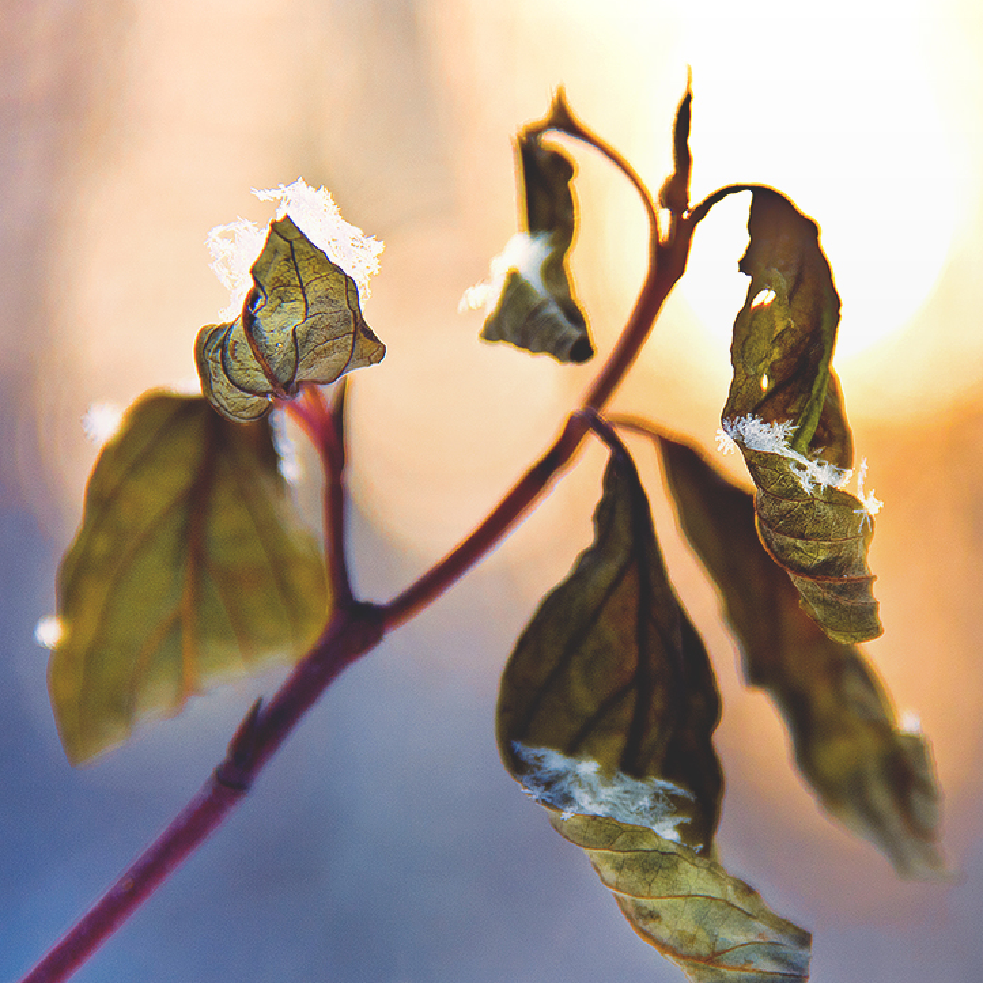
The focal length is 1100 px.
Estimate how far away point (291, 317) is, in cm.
7.0
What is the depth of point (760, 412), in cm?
7.2
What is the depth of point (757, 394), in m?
0.073
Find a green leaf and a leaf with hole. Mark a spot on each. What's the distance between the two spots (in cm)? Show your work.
Green leaf: at (643, 762), depth: about 8.5 cm
Leaf with hole: at (800, 420), depth: about 7.2 cm
Gap across the image: about 2.7 cm
Depth gap = 8.5 - 7.2 = 1.3 cm
Distance = sqrt(gap across the image^2 + depth gap^2) = sqrt(2.7^2 + 1.3^2) = 3.0 cm
